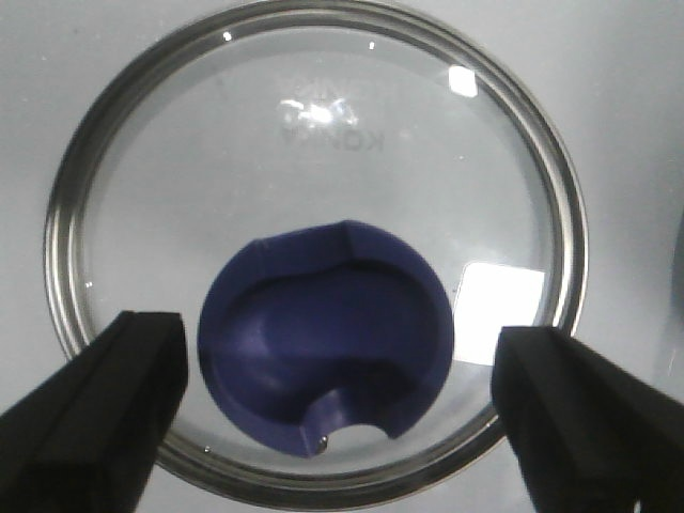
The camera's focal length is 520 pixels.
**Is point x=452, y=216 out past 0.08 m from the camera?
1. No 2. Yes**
2. Yes

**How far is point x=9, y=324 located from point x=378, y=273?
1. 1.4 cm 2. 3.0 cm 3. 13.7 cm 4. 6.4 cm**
3. 13.7 cm

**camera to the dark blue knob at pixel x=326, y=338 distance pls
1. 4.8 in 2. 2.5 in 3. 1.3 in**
1. 4.8 in

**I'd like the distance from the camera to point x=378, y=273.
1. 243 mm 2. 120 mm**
2. 120 mm

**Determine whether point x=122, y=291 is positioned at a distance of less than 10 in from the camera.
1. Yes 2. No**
1. Yes

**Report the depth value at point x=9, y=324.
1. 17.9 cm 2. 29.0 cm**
1. 17.9 cm

